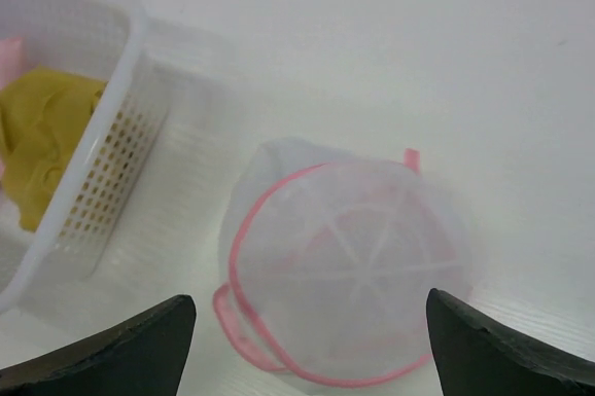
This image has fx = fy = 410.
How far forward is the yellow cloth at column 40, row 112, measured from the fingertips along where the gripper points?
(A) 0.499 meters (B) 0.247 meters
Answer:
(B) 0.247 meters
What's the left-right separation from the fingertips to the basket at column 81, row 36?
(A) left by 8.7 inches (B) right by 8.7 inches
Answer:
(A) left by 8.7 inches
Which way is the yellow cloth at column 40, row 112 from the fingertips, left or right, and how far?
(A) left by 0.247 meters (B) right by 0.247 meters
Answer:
(A) left by 0.247 meters
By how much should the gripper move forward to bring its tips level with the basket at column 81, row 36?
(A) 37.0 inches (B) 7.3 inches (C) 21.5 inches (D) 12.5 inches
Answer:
(D) 12.5 inches
